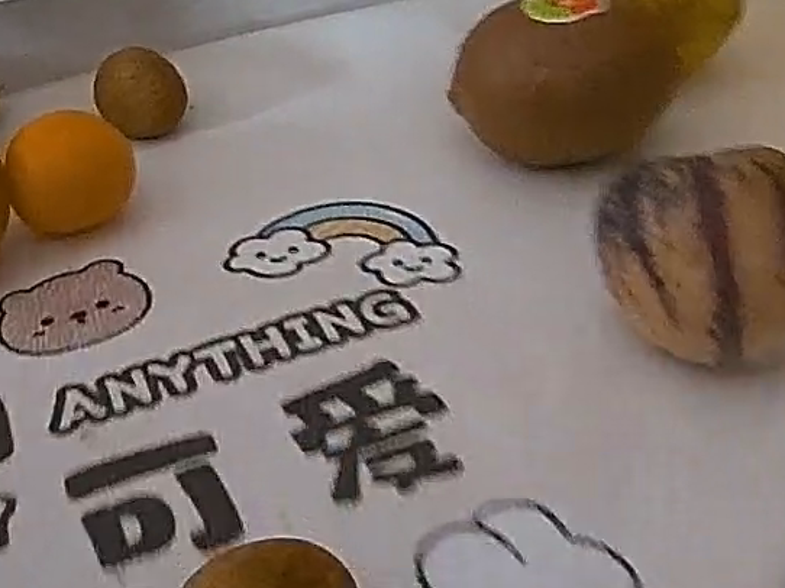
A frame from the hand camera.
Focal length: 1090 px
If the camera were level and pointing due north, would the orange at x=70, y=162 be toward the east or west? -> west
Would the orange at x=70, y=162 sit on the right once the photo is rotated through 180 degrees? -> yes
